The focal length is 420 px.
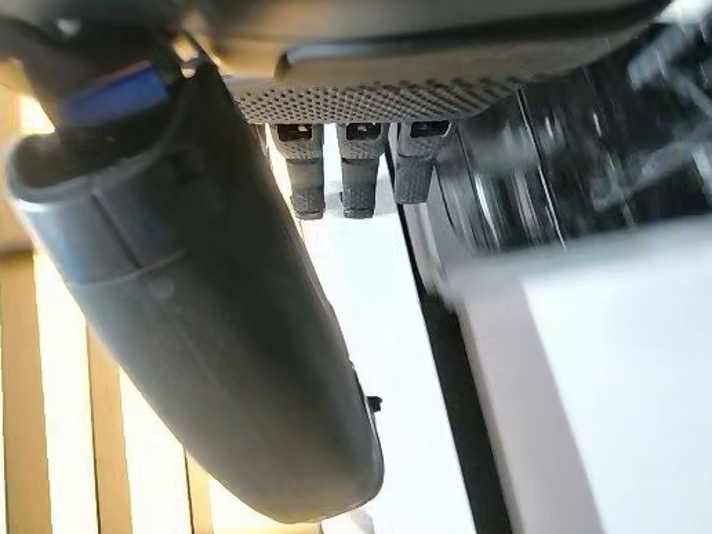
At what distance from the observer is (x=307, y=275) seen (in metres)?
0.069

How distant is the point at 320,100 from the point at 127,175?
3.9cm

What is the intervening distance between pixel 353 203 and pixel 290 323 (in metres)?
0.111

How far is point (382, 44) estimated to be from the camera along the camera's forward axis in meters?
0.052

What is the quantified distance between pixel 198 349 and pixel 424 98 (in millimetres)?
55

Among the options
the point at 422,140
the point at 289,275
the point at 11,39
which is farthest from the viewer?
the point at 422,140

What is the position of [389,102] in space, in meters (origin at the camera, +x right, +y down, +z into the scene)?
(0.006, -0.029, 0.076)

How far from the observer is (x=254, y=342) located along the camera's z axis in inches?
2.36

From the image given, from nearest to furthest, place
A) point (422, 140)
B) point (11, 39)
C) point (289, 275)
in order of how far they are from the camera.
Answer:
point (11, 39), point (289, 275), point (422, 140)

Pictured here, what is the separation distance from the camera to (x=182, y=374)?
2.30 inches

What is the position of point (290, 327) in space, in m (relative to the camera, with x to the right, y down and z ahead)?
(-0.010, 0.009, 0.064)

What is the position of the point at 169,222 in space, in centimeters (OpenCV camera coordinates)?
(-2.2, -0.5, 4.8)

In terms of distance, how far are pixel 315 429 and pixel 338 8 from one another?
0.206 feet

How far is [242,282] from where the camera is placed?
0.056 meters

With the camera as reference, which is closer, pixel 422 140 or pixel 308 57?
pixel 308 57

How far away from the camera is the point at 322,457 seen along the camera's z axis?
0.076 metres

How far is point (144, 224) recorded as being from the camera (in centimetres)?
4.7

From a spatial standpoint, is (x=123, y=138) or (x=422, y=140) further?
(x=422, y=140)

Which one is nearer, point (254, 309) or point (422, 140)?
point (254, 309)

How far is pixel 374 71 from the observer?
0.194ft

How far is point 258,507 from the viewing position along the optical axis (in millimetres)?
80

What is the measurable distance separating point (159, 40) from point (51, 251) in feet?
0.092

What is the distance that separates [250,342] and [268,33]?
0.040 metres
